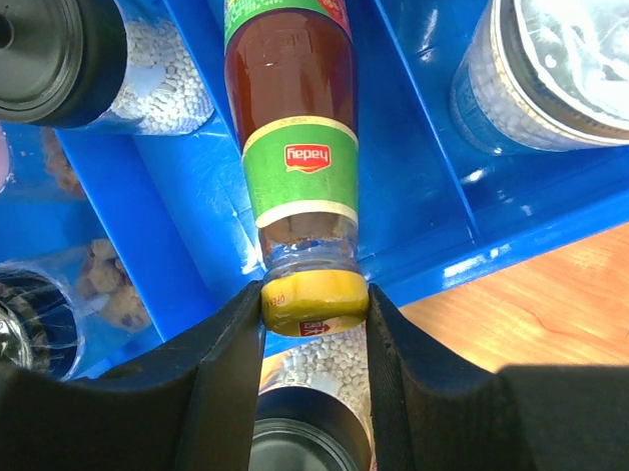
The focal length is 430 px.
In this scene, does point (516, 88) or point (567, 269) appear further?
point (567, 269)

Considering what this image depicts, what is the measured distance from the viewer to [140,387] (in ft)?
0.191

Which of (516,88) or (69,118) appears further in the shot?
(69,118)

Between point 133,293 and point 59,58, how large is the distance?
0.153 metres

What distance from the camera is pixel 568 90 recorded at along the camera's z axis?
0.083 meters

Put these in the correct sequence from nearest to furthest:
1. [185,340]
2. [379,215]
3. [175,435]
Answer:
[175,435], [185,340], [379,215]

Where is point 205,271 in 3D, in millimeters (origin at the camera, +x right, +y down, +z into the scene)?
(-69, 23, 277)

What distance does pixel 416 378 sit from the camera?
2.59 inches

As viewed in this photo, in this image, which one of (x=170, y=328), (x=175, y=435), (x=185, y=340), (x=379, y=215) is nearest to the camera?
(x=175, y=435)

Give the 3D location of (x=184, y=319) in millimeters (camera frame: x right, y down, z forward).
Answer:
(-71, 46, 241)

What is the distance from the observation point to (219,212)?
269 millimetres

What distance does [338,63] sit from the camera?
14.1cm

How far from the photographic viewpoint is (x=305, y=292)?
123 mm

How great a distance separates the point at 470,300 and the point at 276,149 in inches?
6.63

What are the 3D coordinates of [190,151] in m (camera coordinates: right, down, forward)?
(-0.075, -0.051, 0.266)

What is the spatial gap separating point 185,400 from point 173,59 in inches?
7.32

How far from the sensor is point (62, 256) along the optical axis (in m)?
0.222

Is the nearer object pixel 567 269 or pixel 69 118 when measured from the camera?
pixel 69 118

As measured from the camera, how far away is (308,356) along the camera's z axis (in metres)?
0.222

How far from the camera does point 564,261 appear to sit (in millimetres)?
232

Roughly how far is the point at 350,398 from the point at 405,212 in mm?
107

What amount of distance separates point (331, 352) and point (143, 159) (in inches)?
6.50

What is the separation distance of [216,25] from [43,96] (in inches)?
4.43
